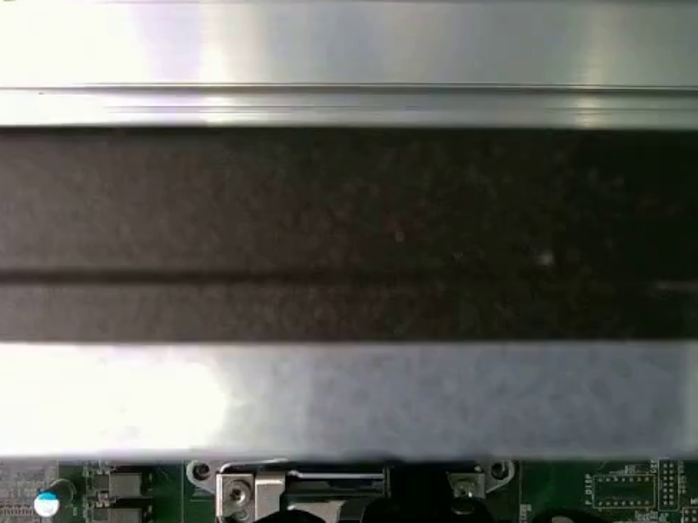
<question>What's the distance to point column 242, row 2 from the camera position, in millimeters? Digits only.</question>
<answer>201</answer>
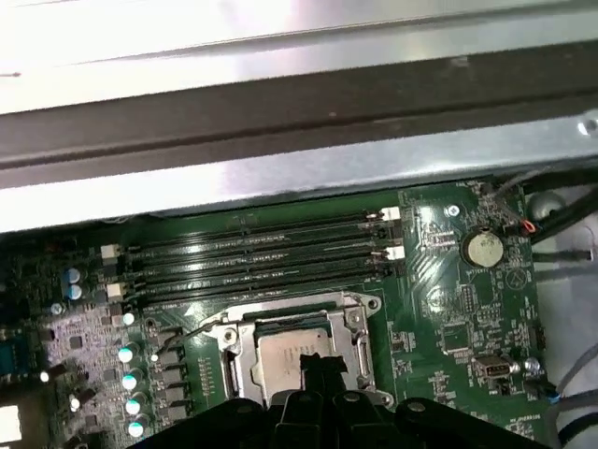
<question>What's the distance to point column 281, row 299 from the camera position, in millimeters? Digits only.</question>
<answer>208</answer>
